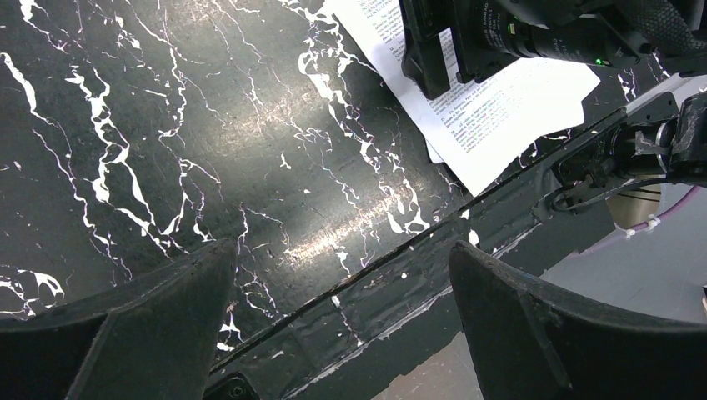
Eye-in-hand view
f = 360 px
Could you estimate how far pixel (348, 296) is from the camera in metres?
0.370 m
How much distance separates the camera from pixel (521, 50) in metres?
0.240 m
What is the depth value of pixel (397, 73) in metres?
0.368 m
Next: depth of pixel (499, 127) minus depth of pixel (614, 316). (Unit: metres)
0.326 m
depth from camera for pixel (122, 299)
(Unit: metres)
0.084 m
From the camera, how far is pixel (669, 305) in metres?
0.477 m
